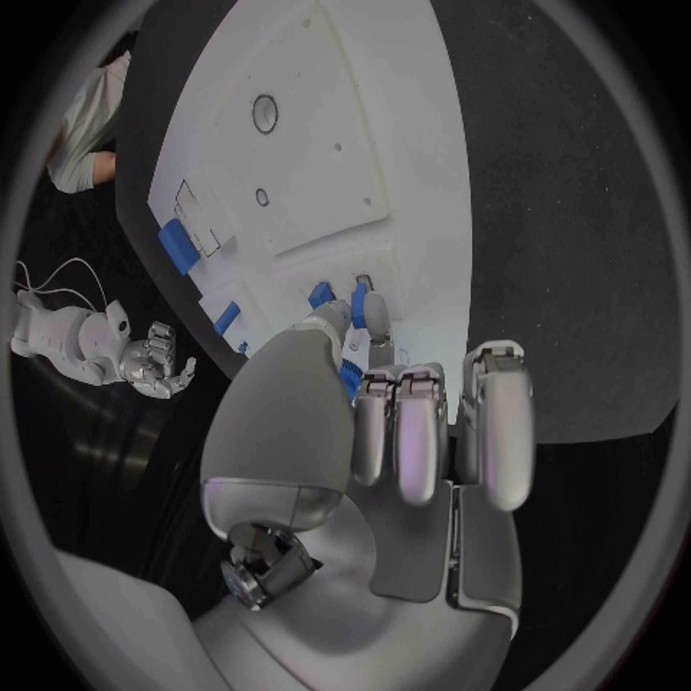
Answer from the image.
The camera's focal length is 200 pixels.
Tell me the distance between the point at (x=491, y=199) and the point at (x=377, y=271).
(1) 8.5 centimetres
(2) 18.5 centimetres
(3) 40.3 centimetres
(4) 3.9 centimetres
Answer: (1)
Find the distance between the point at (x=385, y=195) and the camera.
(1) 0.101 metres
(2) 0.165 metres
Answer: (1)
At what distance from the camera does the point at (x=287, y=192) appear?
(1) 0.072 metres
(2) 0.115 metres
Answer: (2)
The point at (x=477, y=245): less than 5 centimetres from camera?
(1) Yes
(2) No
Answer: (2)
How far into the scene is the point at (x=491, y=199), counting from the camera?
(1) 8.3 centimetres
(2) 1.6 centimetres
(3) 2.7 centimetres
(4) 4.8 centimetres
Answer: (1)
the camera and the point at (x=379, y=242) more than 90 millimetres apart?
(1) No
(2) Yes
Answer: (2)
